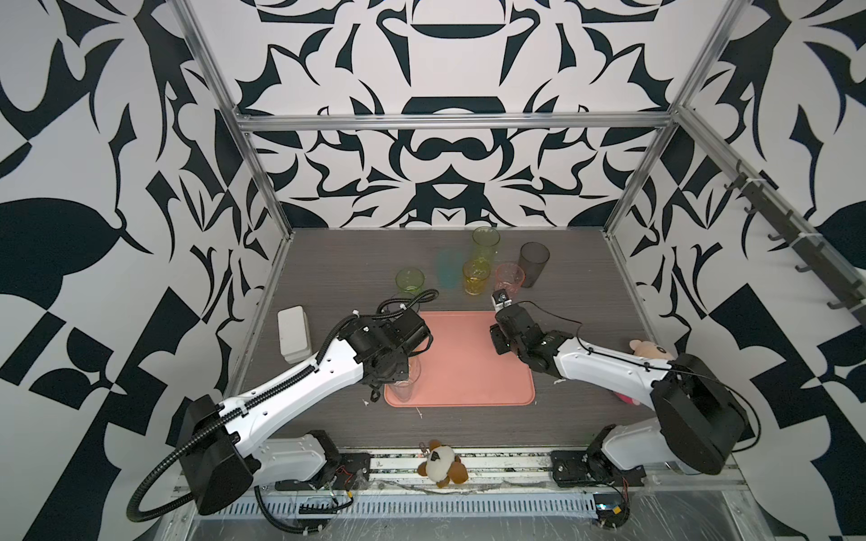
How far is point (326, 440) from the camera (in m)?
0.68
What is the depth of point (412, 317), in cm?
60.8
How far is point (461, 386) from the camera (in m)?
0.87
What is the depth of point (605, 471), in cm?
65.9
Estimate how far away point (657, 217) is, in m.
1.04
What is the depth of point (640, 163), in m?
1.08
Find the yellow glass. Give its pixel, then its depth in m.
(479, 270), 1.052 m
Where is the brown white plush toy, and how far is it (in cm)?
(442, 465), 73.6 cm
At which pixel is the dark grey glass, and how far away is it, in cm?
(534, 256), 99.2 cm
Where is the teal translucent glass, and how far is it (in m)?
(449, 259), 1.050 m
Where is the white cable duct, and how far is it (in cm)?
(543, 503), 72.2 cm
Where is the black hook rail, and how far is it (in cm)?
(815, 258), 56.5 cm
